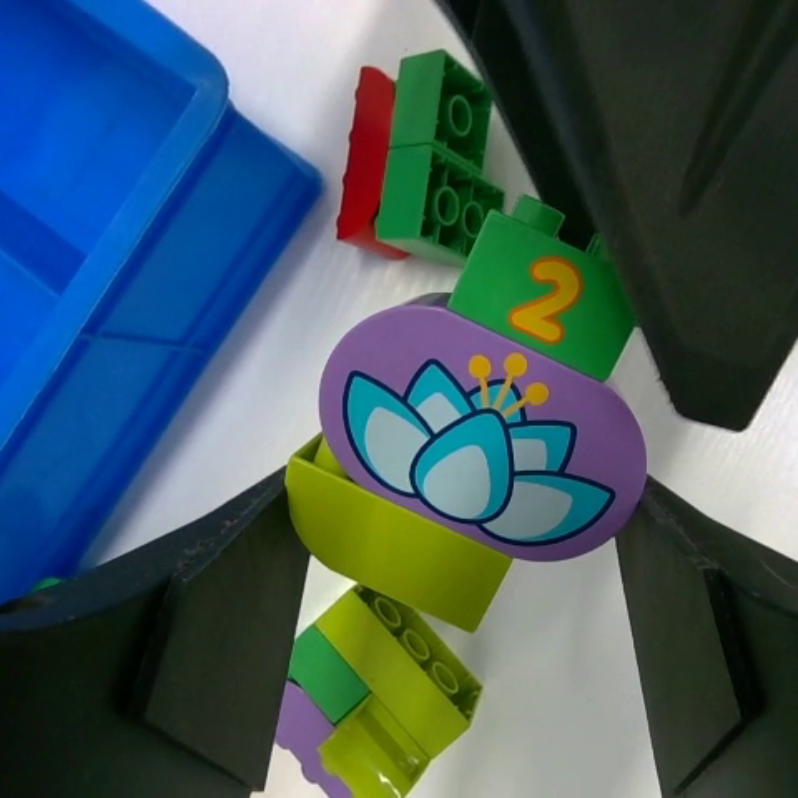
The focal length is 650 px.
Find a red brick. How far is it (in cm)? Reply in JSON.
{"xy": [363, 167], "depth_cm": 22.7}
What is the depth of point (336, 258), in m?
0.261
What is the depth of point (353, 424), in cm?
12.1
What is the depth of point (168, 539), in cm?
10.1
